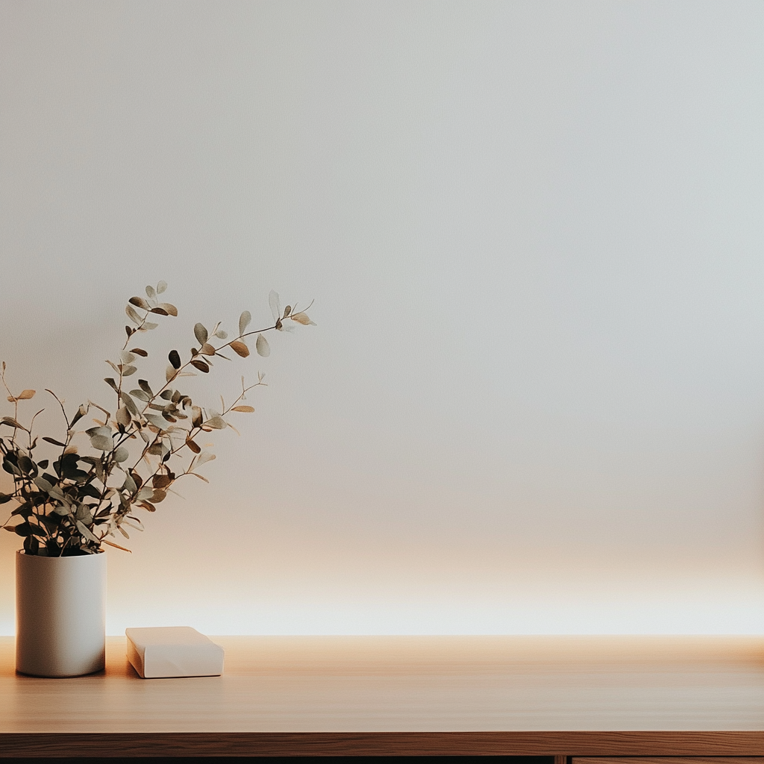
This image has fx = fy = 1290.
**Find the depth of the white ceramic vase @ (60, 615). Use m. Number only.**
1.789

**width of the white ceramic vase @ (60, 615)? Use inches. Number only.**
4.8

